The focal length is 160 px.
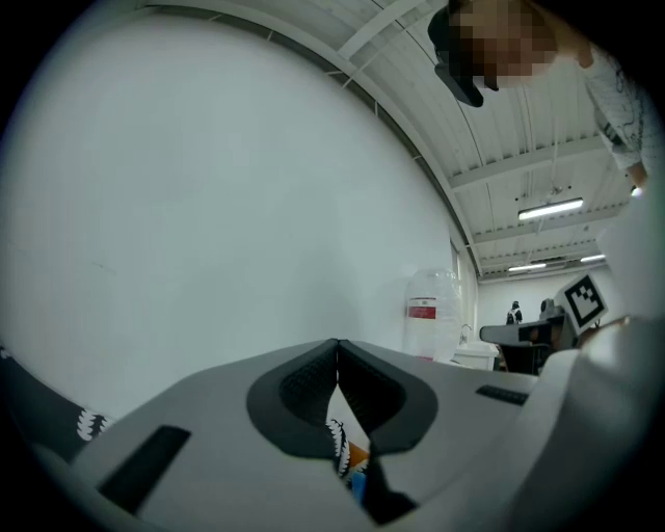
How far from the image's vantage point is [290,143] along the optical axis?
1.639 feet

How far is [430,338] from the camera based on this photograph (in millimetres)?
634

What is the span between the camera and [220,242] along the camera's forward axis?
333 millimetres

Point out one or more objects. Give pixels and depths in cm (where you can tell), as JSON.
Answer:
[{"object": "water bottle", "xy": [431, 313]}, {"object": "white wall", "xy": [209, 209], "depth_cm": 32.0}]

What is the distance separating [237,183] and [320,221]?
29.1 cm

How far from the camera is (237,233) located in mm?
362

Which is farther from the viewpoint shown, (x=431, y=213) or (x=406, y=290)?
(x=431, y=213)

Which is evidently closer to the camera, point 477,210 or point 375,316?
point 375,316

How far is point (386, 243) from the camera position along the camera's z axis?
782mm

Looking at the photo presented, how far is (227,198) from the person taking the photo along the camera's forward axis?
351 millimetres

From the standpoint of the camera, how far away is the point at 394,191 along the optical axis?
3.144 feet

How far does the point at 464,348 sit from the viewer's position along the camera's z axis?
122.7 centimetres

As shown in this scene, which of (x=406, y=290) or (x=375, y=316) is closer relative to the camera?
(x=375, y=316)

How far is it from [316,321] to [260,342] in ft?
0.577

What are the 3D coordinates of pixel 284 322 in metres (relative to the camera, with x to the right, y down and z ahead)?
(-0.146, 0.158, 0.406)

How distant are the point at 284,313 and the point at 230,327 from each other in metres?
0.144

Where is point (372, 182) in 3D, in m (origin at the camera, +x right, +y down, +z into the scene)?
(0.196, -0.465, 0.803)

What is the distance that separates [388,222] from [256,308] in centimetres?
75.5
